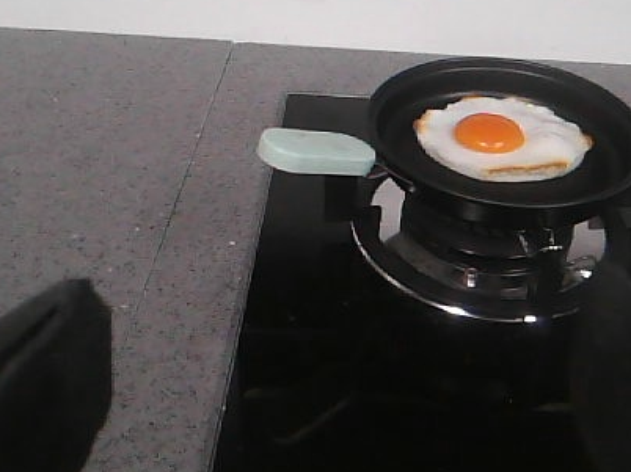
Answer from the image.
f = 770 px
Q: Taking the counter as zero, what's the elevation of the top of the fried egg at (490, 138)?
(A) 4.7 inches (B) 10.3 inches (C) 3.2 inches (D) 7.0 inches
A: C
